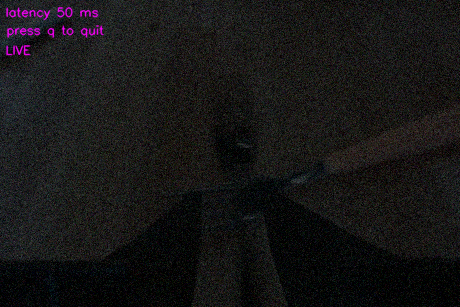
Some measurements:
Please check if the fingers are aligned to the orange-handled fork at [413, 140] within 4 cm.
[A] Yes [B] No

B

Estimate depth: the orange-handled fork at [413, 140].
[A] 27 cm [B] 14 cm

B

